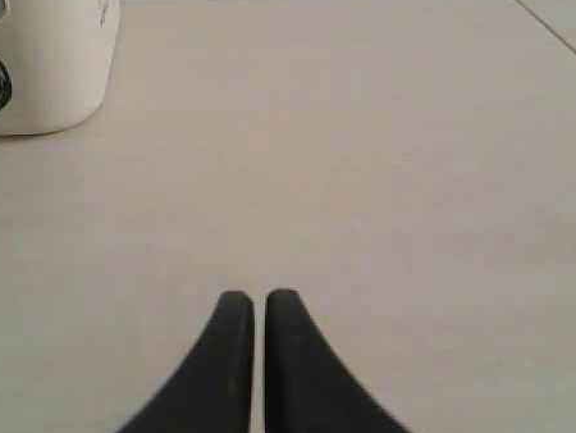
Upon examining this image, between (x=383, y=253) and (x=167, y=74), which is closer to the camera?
(x=383, y=253)

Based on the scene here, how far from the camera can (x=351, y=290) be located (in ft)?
1.145

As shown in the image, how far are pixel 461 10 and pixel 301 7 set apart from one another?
0.531ft

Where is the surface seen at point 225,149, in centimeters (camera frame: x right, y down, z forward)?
(-4.4, -4.8, 44.4)

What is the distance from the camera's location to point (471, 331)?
33.1 cm

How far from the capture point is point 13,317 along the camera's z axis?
329mm

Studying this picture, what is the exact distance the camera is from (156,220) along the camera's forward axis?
38.7 centimetres

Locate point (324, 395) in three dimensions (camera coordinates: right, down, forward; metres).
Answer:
(0.005, 0.022, 0.083)

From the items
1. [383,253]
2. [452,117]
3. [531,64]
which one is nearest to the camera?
[383,253]

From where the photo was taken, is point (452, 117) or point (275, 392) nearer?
point (275, 392)

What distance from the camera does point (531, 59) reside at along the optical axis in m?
0.555

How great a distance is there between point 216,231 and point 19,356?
0.415 ft

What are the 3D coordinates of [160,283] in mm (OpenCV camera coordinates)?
(-70, 37, 349)

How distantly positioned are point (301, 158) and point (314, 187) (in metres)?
0.033

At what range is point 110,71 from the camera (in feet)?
1.726

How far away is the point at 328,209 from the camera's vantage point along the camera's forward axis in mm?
399

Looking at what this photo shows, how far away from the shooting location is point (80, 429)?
0.935 feet

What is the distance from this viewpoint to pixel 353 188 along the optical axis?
415 millimetres

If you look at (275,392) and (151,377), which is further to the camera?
(151,377)

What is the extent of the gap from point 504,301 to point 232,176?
185 mm

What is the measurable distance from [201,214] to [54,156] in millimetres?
123

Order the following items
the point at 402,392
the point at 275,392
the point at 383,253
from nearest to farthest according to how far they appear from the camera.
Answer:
1. the point at 275,392
2. the point at 402,392
3. the point at 383,253

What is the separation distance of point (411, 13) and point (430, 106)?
0.178 metres
